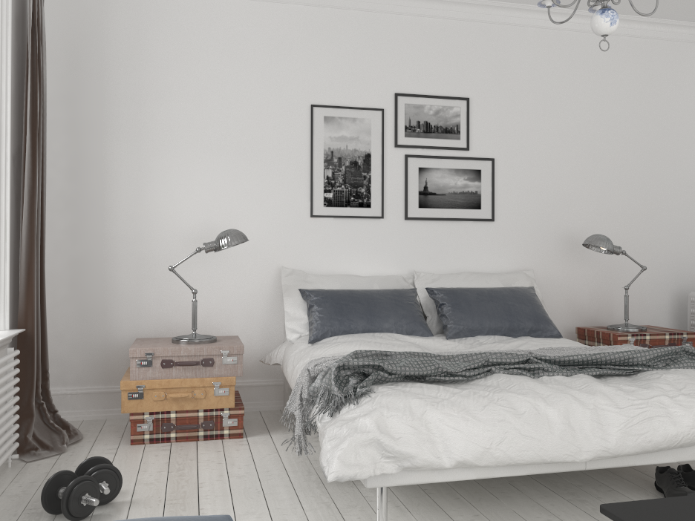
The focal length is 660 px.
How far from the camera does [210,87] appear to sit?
4.57m

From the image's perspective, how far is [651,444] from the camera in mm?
2639

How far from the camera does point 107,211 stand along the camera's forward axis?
174 inches

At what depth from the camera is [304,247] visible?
186 inches

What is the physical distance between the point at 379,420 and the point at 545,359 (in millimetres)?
1062

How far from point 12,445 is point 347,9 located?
3.55 metres

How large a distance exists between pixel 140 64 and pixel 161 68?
136 mm

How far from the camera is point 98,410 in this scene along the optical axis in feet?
14.4

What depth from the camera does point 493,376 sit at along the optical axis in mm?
2995

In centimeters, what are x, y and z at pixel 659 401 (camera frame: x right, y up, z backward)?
(131, -59, -275)

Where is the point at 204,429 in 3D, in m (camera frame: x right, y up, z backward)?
(-0.83, -0.99, -3.87)

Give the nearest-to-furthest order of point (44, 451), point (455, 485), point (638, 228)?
point (455, 485)
point (44, 451)
point (638, 228)

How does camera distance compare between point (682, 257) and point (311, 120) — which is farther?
point (682, 257)

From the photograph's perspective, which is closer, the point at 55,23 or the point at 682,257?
the point at 55,23

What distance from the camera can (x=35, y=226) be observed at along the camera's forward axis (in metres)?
3.70

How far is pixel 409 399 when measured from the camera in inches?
102

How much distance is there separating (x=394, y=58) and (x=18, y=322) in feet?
10.1

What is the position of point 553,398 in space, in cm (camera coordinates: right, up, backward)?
(85, -56, -270)

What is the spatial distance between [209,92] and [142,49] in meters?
0.52

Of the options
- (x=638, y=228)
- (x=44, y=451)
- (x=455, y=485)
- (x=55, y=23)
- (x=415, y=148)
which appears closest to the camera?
(x=455, y=485)

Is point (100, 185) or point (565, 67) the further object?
point (565, 67)

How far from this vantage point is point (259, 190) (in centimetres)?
465

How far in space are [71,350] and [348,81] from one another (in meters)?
2.67
